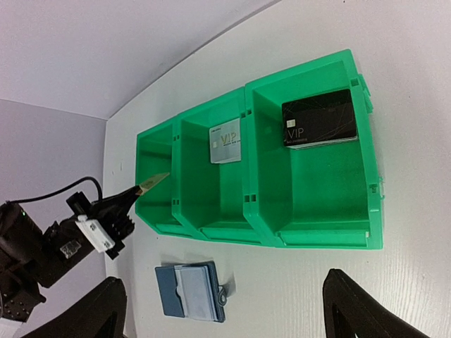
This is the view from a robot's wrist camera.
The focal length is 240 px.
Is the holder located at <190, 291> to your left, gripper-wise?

Yes.

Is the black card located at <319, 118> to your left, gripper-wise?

No.

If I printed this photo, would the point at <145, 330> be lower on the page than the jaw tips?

Yes.

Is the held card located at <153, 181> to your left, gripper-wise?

Yes.

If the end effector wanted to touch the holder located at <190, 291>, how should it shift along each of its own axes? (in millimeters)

50 millimeters left, 274 millimeters down and 191 millimeters forward.

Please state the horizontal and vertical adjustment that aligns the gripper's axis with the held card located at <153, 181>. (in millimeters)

93 millimeters left and 79 millimeters down.

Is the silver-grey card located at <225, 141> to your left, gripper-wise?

No.

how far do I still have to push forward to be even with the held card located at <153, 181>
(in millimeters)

About 239 millimeters.

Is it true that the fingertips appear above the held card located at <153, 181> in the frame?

No.

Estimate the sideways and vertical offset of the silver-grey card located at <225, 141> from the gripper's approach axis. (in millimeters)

11 millimeters right and 28 millimeters down.

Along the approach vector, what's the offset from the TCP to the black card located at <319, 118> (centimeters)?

About 18.4 centimeters.

